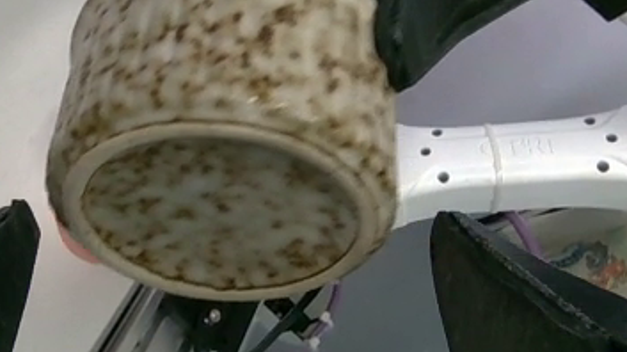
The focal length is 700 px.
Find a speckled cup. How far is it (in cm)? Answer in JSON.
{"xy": [222, 152], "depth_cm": 11.4}
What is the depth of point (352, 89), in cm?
11.6
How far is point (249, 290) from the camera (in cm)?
14.4
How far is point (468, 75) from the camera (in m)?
0.756
